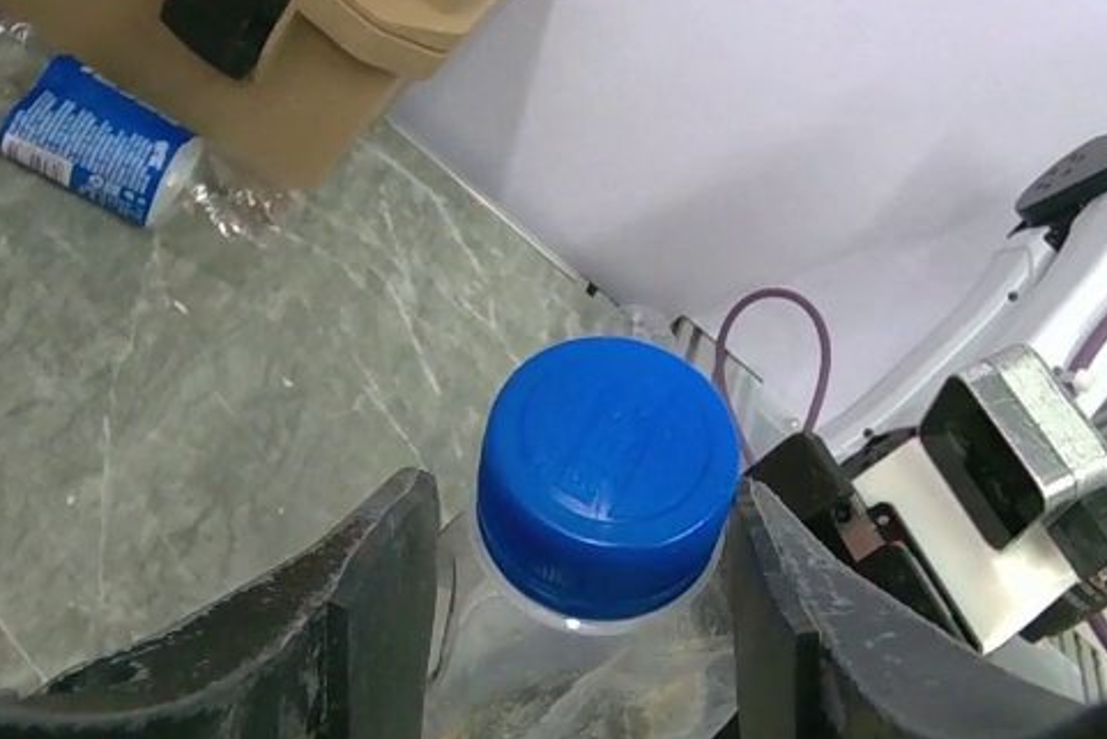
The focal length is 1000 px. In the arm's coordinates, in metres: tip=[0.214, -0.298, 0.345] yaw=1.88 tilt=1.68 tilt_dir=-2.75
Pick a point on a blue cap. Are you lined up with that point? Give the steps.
Blue cap: at (608, 443)
Where the gripper would land if it went straight down: below the picture
Offset right in the picture ≈ -0.018 m
Offset up in the picture ≈ -0.021 m, after correcting for the viewing angle (in raw pixels, the point is above the landing spot)
Picture right, in the arm's axes = (cos(yaw), sin(yaw)) = (cos(1.88), sin(1.88)) = (-0.304, 0.953)
Picture up, in the arm's axes = (-sin(yaw), cos(yaw)) = (-0.953, -0.304)
Move = offset right × picture right + offset up × picture up = -0.018 × (-0.304, 0.953) + (-0.021) × (-0.953, -0.304) = (0.025, -0.011) m
Goal = tip + move = (0.214, -0.298) + (0.025, -0.011) = (0.239, -0.309) m
Distance to move = √(0.025² + (-0.011)²) = 0.027 m
Lined up (within 0.02 m)? 0.027 ≥ 0.02, so no
